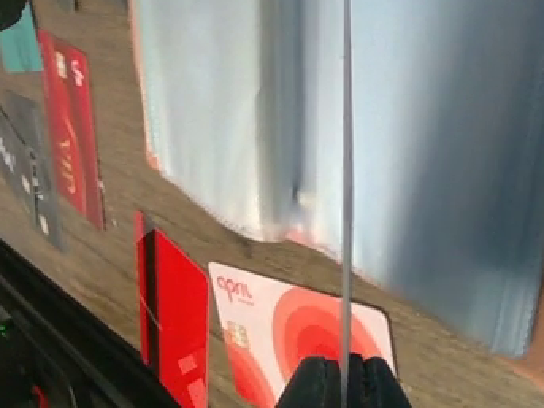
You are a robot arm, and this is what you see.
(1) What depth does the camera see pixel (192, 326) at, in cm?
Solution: 25.1 cm
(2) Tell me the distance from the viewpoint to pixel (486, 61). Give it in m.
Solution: 0.104 m
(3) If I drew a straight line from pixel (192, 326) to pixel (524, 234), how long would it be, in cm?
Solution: 16.7 cm
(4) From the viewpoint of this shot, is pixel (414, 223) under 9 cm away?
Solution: nope
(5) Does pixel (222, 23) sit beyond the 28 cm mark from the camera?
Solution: nope
